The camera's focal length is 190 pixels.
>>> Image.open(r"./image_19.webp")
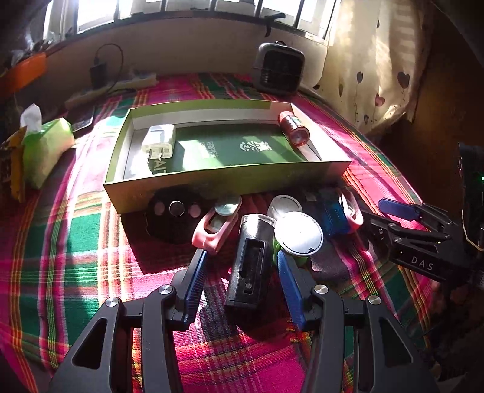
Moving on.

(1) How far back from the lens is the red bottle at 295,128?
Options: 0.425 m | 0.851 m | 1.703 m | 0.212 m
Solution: 0.212 m
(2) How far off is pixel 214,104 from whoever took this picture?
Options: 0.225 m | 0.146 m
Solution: 0.225 m
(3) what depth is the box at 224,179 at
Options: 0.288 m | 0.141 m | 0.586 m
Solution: 0.141 m
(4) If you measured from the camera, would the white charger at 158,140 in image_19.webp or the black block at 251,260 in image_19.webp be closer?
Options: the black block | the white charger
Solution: the black block
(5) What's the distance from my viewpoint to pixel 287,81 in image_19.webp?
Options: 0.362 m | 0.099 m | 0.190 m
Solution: 0.362 m
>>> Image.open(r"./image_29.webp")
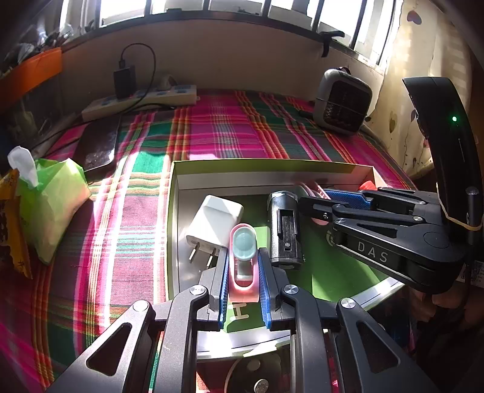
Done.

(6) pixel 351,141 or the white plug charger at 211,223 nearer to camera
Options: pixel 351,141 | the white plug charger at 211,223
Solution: the white plug charger at 211,223
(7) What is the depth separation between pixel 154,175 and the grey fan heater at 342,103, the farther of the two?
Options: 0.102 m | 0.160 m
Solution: 0.102 m
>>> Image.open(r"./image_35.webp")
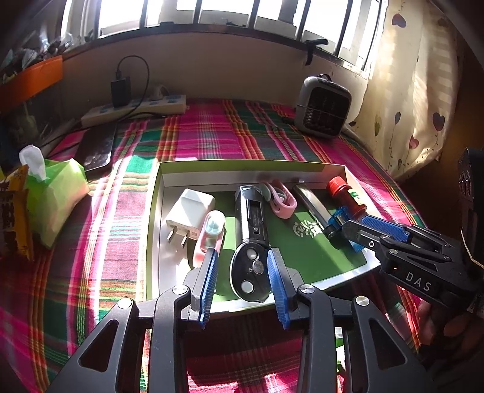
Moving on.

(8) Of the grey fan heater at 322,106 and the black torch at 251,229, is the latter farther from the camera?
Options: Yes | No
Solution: No
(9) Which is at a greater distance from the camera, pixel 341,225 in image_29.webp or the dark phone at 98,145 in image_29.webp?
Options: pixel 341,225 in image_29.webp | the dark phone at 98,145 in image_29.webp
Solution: the dark phone at 98,145 in image_29.webp
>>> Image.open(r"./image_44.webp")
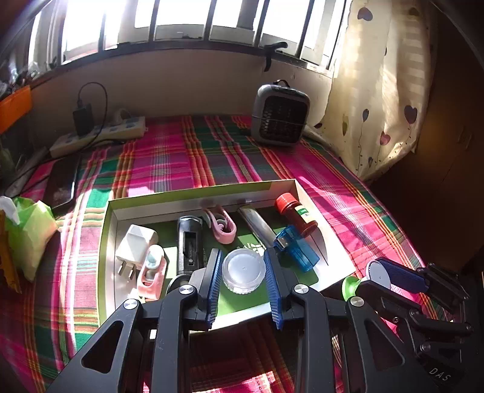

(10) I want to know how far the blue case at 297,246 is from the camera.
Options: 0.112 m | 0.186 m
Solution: 0.186 m
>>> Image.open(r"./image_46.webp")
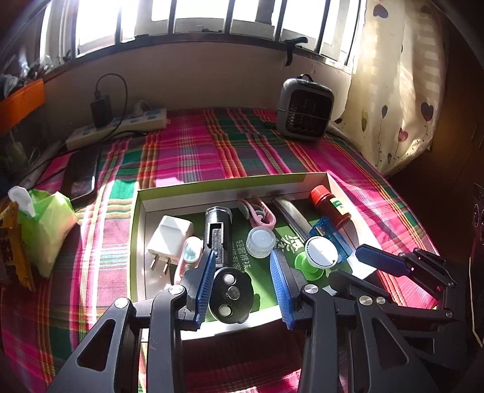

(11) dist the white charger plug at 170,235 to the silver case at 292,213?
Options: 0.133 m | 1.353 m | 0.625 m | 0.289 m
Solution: 0.133 m
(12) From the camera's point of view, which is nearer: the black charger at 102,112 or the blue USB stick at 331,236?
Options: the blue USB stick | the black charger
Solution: the blue USB stick
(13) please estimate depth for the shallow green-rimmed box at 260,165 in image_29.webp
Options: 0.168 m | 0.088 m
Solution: 0.168 m
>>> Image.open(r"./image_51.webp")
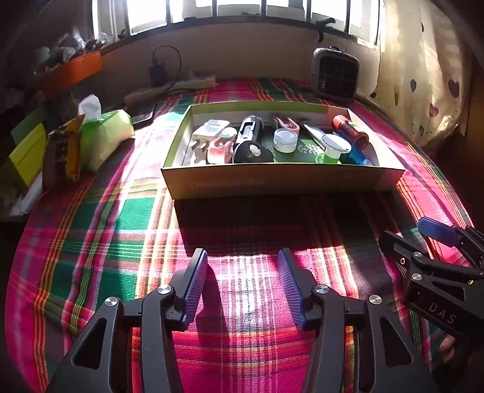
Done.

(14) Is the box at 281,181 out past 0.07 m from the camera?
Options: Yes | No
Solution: Yes
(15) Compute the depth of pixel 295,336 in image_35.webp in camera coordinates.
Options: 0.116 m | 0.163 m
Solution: 0.116 m
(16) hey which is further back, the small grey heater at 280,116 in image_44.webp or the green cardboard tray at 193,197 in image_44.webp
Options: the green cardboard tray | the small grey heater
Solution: the small grey heater
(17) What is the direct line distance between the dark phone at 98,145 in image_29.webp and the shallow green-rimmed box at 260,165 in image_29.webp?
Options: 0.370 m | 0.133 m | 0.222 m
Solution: 0.222 m
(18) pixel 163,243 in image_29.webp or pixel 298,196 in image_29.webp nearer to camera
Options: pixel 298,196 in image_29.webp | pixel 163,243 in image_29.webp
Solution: pixel 163,243 in image_29.webp
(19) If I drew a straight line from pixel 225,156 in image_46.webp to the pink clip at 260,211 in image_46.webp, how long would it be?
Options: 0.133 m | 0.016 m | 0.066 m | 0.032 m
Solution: 0.133 m
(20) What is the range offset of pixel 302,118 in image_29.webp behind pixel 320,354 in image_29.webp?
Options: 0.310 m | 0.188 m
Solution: 0.310 m
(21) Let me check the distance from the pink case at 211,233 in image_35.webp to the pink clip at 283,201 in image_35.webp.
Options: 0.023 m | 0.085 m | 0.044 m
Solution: 0.085 m
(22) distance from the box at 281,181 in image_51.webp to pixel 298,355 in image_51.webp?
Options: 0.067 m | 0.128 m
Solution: 0.128 m
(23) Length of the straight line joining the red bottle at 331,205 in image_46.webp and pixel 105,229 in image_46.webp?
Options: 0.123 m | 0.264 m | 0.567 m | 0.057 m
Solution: 0.264 m
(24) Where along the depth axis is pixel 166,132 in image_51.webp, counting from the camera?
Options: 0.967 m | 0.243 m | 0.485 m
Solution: 0.243 m
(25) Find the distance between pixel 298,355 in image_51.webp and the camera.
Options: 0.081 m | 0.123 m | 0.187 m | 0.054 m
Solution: 0.081 m
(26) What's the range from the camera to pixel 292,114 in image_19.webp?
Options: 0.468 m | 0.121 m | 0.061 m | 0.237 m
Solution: 0.237 m
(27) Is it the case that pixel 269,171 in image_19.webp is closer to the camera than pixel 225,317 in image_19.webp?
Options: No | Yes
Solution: No
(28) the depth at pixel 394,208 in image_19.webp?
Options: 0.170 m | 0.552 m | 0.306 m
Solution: 0.170 m
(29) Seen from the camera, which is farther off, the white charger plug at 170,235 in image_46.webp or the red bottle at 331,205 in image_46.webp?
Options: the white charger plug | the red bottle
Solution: the red bottle
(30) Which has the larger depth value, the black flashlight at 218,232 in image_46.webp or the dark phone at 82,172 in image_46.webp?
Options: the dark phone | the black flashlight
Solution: the dark phone
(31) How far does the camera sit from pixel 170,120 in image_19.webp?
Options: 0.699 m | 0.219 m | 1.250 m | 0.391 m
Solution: 0.219 m
